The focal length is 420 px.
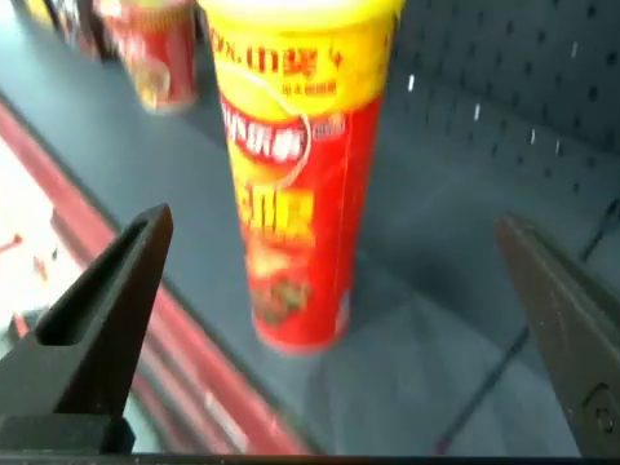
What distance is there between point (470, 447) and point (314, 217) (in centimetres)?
15.8

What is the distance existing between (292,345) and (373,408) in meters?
0.062

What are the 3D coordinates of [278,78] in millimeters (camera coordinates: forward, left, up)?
(133, 10, 49)

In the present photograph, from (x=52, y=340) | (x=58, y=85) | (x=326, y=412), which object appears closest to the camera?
(x=52, y=340)

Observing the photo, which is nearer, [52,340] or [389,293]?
[52,340]

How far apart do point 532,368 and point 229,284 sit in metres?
0.201

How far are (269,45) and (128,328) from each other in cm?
8.9

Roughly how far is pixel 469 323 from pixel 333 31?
21.3 centimetres

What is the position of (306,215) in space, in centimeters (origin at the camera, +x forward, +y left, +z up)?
(18.2, 0.1, 0.7)

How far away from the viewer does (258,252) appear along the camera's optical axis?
0.695ft

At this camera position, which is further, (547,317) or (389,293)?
(389,293)

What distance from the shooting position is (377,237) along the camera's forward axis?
326 millimetres

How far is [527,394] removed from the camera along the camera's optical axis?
0.241 meters

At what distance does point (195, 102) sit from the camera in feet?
1.461

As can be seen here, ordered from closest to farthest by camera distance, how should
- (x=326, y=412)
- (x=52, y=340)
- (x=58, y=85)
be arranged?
1. (x=52, y=340)
2. (x=326, y=412)
3. (x=58, y=85)

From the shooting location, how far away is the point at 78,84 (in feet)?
1.623

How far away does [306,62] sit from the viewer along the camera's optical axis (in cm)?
12.8

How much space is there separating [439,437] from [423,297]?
87 millimetres

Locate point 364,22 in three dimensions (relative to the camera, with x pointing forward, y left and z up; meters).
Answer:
(0.123, -0.016, 0.062)

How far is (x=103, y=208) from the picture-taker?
354mm

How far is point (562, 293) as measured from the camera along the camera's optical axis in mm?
89

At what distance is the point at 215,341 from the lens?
275 millimetres

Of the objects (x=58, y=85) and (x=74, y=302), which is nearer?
(x=74, y=302)
